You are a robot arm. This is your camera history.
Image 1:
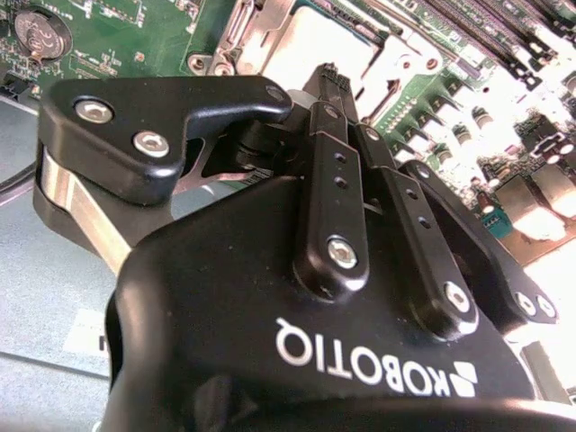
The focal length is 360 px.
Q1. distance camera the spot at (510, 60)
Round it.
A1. 16 centimeters or so.

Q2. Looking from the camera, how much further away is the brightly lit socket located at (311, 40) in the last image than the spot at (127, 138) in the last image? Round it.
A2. Close to 8 centimeters.

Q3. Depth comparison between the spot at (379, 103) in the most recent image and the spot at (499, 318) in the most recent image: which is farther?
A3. That's the spot at (379, 103) in the most recent image.

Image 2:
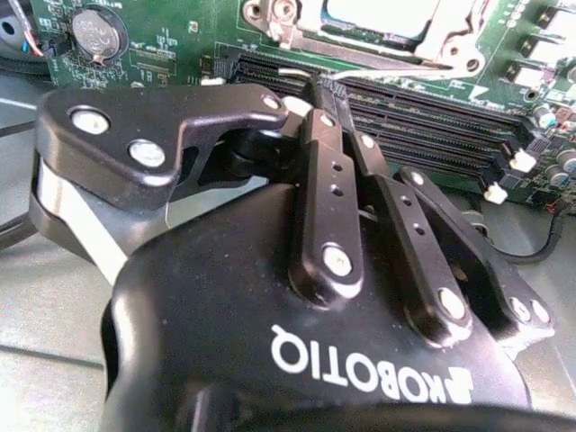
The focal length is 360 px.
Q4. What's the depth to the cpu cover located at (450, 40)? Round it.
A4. It's roughly 14 centimeters from the lens.

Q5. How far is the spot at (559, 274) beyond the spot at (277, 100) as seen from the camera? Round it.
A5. Around 6 centimeters, I think.

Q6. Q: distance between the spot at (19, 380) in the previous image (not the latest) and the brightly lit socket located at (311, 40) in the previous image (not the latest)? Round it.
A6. Straight line: 17 centimeters.

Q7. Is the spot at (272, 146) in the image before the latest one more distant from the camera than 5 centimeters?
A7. Yes.

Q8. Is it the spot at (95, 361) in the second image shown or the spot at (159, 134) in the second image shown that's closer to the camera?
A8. The spot at (159, 134) in the second image shown is nearer the lens.

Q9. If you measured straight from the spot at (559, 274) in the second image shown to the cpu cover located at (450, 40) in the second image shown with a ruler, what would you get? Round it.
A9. Just about 12 centimeters.

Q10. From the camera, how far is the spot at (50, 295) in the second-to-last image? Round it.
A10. Around 14 centimeters.

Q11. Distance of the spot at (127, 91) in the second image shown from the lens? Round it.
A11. Roughly 8 centimeters.

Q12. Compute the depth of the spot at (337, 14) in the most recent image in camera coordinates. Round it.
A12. It's about 14 centimeters away.

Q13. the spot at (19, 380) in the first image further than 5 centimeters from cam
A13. Yes.

